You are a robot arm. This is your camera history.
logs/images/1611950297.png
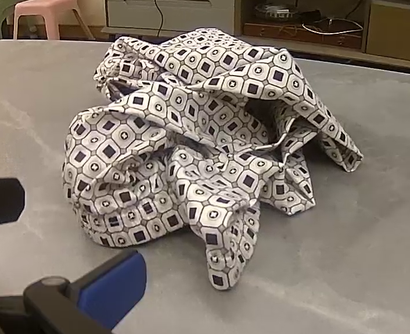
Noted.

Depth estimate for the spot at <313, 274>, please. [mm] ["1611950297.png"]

About 244 millimeters.

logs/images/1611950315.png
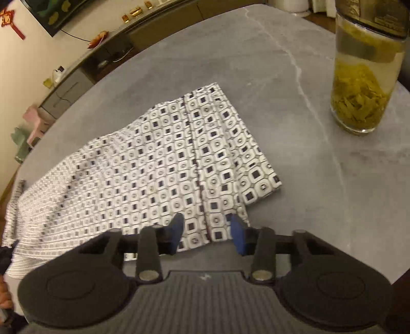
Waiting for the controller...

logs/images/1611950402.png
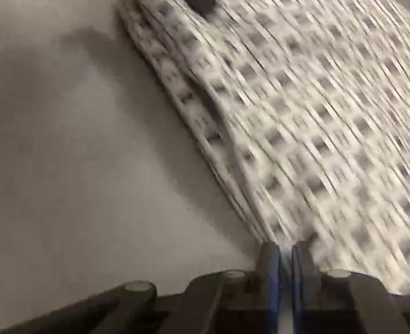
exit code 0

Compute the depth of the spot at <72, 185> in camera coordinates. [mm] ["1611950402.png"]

Depth: 186 millimeters.

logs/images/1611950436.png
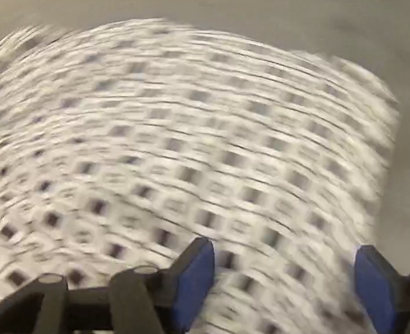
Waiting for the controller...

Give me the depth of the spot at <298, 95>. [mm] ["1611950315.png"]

Estimated at 217 millimeters.

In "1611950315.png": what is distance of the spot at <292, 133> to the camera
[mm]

198 millimeters, roughly.

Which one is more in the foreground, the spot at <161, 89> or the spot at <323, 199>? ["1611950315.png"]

the spot at <323, 199>

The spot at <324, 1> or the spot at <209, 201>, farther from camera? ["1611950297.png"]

the spot at <324, 1>

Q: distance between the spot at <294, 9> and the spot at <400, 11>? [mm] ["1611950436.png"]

Roughly 96 millimeters in a straight line.

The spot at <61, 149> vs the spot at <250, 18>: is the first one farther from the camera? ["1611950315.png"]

Yes.

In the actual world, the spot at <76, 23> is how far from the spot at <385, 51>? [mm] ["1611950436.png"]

Looks like 291 millimeters.

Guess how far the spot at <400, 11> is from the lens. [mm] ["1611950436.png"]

343 millimeters, roughly.

